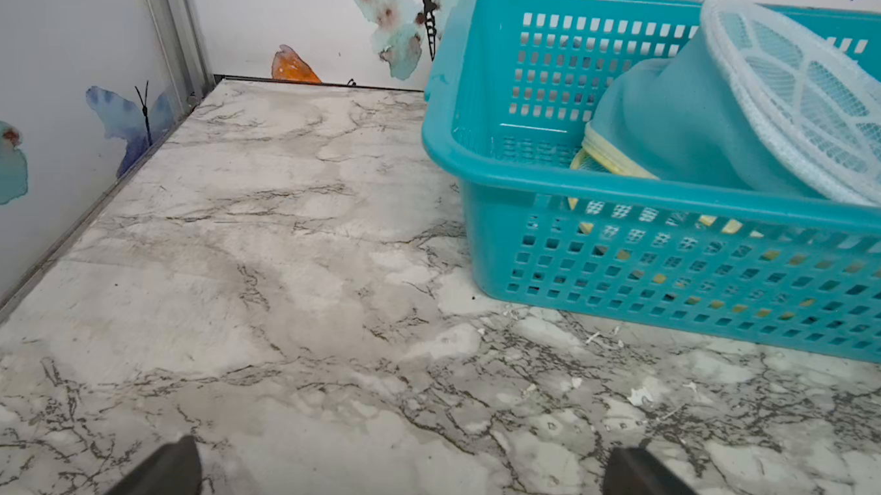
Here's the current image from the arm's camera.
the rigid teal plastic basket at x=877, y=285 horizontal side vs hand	right
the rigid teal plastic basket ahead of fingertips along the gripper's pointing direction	3.3 inches
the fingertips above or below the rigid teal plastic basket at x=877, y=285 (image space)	below
